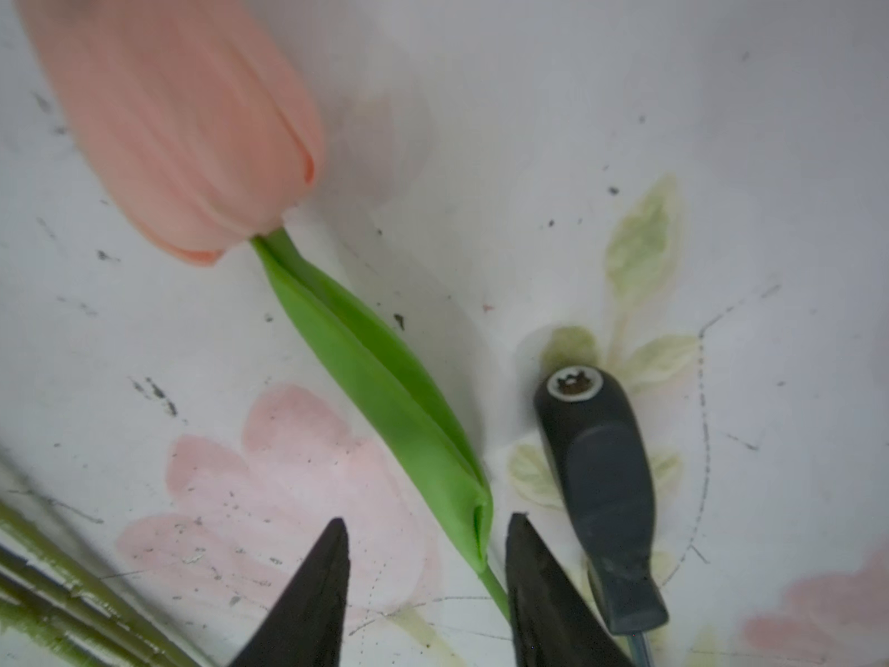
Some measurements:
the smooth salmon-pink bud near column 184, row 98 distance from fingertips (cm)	9.7
